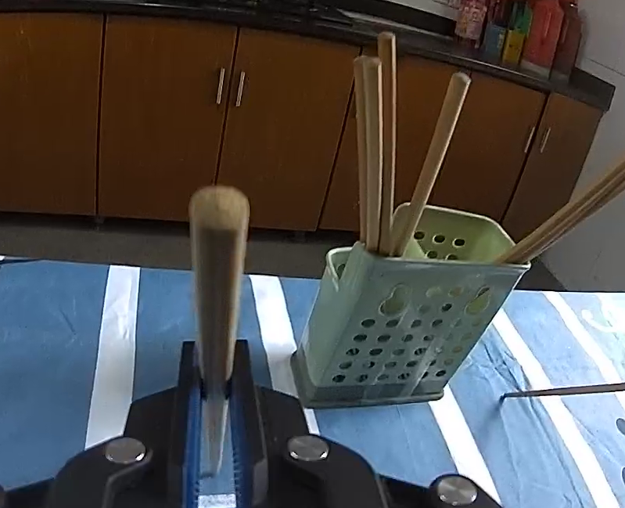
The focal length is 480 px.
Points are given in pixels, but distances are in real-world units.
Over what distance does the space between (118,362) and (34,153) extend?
1.254m

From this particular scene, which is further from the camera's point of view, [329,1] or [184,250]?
[329,1]

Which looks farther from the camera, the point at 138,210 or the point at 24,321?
the point at 138,210

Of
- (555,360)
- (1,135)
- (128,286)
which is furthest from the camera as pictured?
(1,135)

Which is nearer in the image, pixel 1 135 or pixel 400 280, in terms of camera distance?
pixel 400 280

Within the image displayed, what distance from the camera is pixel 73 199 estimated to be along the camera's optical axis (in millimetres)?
1420

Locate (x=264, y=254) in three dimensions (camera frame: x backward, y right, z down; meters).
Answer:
(-1.647, -0.163, 0.003)

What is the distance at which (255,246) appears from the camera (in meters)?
1.672

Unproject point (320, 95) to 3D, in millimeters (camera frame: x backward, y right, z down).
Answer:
(-1439, 36, -486)

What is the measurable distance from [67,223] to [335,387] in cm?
145.5

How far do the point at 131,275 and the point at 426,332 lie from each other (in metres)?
0.263

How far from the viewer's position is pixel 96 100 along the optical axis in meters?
1.255

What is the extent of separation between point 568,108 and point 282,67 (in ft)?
3.893

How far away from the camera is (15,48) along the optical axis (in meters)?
1.085

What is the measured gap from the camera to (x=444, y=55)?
1.456 m

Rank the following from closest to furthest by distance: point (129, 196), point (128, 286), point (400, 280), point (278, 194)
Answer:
point (400, 280)
point (128, 286)
point (129, 196)
point (278, 194)

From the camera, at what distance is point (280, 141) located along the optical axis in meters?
1.499

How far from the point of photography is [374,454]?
0.332m

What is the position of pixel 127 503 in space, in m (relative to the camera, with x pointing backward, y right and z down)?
(-0.065, -0.028, 0.041)

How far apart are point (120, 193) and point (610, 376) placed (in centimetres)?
142.3

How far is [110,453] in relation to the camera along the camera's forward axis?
2.82 inches

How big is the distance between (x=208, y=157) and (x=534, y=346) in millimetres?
1199

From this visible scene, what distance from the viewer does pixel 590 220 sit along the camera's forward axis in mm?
1865
